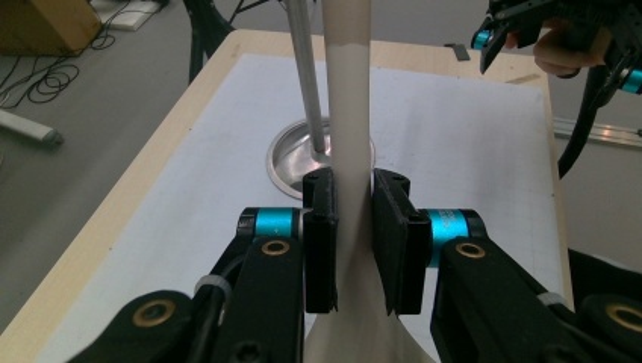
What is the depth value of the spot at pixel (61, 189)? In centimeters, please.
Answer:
129.7 centimeters
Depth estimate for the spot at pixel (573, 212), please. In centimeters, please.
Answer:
105.6 centimeters
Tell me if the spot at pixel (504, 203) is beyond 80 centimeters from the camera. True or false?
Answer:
False
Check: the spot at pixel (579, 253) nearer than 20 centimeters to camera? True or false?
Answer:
False
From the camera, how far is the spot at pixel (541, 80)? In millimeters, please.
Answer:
520 millimeters
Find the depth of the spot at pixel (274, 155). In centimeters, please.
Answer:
45.7 centimeters
